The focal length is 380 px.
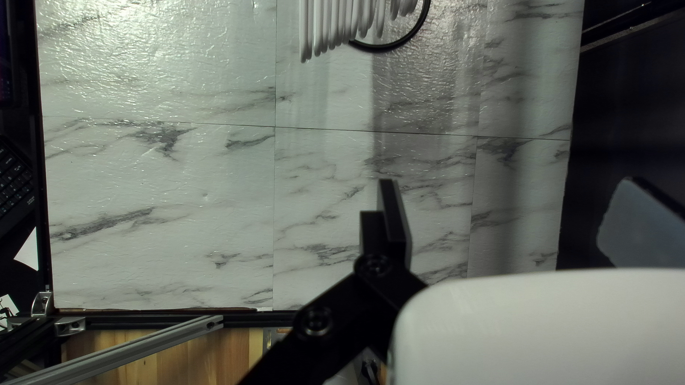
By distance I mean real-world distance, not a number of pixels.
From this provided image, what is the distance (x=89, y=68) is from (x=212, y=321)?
0.39 metres

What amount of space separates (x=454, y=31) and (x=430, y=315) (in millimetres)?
582

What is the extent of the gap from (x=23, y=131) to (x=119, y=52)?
0.19 meters

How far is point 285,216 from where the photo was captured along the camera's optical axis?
0.57 m

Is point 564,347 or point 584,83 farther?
point 584,83

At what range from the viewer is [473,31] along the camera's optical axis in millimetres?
568

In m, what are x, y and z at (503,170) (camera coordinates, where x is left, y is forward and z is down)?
(-0.253, 0.600, -0.042)

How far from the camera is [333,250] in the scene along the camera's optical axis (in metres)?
0.58

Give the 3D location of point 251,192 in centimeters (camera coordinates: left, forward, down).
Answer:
(13.6, 55.7, -0.6)

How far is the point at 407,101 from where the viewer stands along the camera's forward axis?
569mm

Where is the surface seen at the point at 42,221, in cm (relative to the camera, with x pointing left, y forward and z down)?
(42.2, 52.9, 3.5)

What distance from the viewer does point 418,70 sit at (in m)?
0.56

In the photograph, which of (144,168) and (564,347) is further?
(144,168)

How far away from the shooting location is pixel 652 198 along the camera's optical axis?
124 millimetres

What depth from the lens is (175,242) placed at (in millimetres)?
553

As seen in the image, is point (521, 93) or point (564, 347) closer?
point (564, 347)

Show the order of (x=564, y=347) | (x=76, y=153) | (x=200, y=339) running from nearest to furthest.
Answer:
(x=564, y=347)
(x=76, y=153)
(x=200, y=339)

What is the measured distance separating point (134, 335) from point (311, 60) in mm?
479

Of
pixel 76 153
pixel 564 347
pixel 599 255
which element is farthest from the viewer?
pixel 599 255

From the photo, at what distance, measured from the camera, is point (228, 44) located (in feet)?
1.74

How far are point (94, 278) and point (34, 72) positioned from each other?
0.956 ft

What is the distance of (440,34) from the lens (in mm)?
563

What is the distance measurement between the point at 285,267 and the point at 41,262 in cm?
34.1
